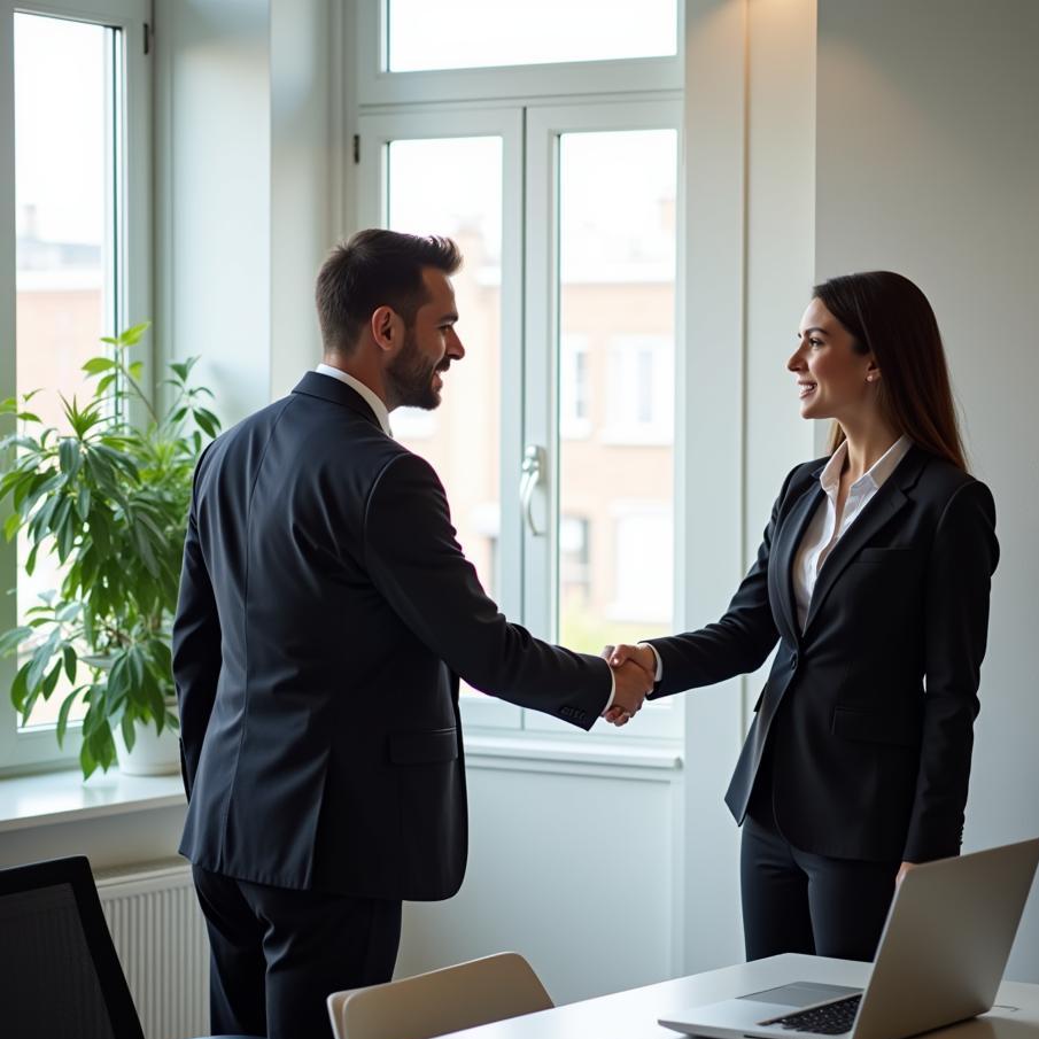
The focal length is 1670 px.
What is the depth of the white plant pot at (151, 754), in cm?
427.3
